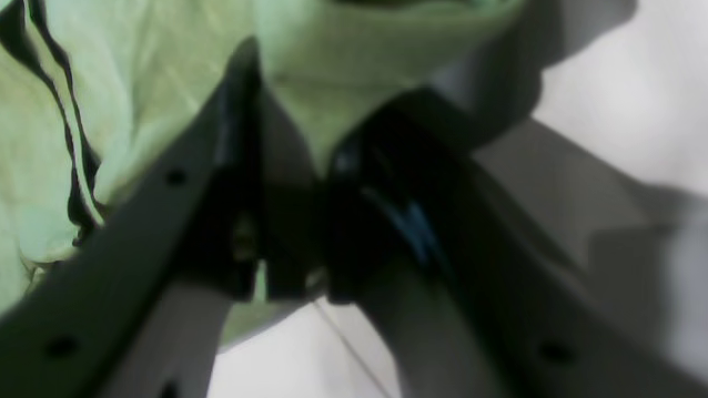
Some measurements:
Let me know the depth of the spot at (x=285, y=201). Measure in cm. A rough figure will do. Tell me briefly.
Roughly 9 cm from the viewpoint.
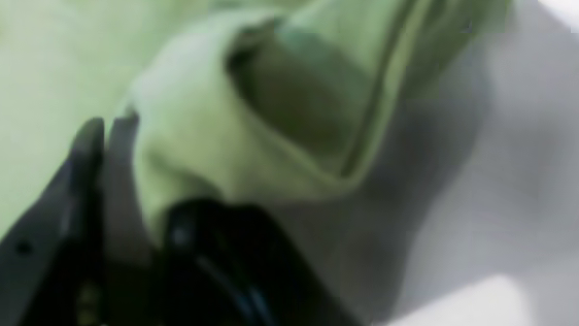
Let me know the depth of the spot at (x=477, y=310). Measure in cm. A rough figure will do. Tell me briefly.
Roughly 21 cm from the viewpoint.
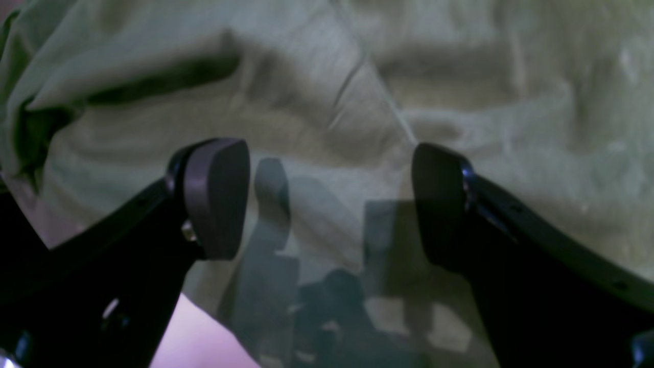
Let me know the depth of the spot at (x=131, y=216). Measure in cm. A rough figure will do. Tell me briefly.
Roughly 6 cm from the viewpoint.
